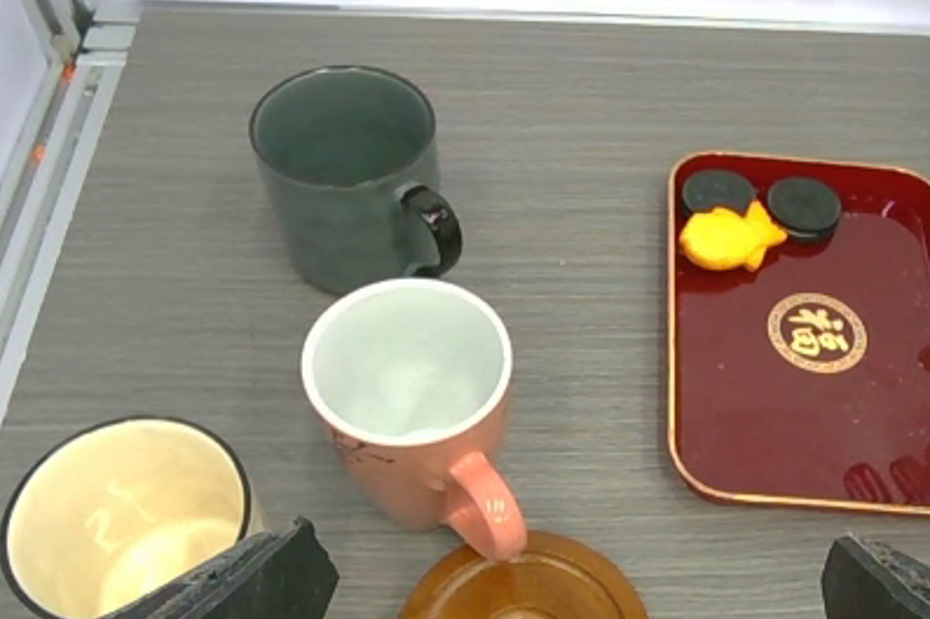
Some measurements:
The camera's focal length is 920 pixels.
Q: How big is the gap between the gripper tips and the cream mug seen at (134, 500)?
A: 29.3 cm.
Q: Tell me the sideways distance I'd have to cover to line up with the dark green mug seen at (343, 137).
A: 12.7 cm left.
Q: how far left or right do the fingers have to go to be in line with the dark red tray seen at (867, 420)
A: 14.9 cm right.
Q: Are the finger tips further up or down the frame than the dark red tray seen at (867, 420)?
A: Down.
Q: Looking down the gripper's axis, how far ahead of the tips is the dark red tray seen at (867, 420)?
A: 23.6 cm.
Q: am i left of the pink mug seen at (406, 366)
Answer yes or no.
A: No.
